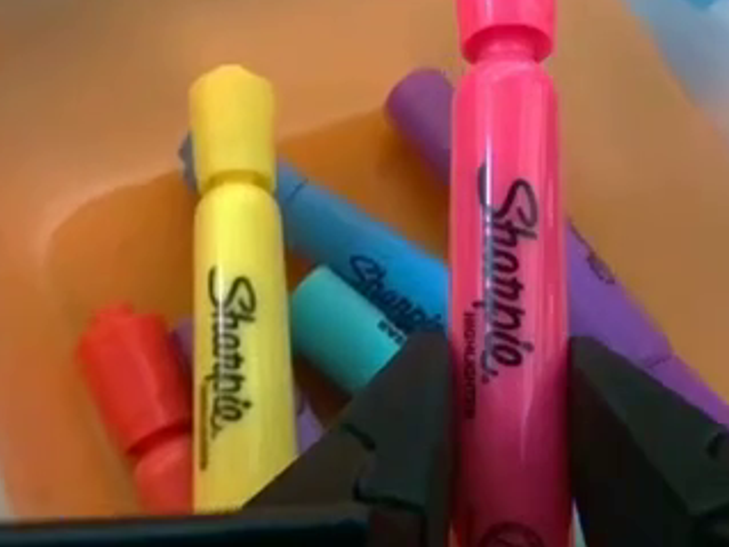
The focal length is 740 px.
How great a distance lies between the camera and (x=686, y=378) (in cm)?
14.6

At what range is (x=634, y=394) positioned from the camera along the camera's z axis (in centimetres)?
8.2

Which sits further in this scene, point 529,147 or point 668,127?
point 668,127

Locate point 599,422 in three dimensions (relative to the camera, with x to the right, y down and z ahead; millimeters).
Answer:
(26, 16, 80)

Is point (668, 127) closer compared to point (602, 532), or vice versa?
point (602, 532)

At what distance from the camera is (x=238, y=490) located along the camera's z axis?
0.405 ft

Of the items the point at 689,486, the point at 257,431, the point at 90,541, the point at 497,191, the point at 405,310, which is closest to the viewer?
the point at 90,541

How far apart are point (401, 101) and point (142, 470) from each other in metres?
0.103

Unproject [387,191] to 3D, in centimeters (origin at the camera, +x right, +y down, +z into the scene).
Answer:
(0.6, -2.1, 19.1)

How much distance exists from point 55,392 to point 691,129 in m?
0.139

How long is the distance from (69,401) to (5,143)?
0.053m

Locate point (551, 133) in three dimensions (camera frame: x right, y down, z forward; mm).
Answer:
(27, -20, 104)

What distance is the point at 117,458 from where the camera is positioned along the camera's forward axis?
0.151m

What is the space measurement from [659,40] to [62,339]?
191 millimetres

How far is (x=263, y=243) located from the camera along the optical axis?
14.2 centimetres

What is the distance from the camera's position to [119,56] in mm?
157

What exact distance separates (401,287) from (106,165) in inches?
2.94

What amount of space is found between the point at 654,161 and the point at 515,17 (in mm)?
63

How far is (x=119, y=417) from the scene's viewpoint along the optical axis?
144 mm

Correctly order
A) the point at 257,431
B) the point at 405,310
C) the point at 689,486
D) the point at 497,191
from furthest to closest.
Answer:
the point at 405,310, the point at 257,431, the point at 497,191, the point at 689,486

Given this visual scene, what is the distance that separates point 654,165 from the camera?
0.504 feet

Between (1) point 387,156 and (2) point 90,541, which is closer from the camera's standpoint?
(2) point 90,541

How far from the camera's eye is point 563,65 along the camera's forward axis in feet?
0.527
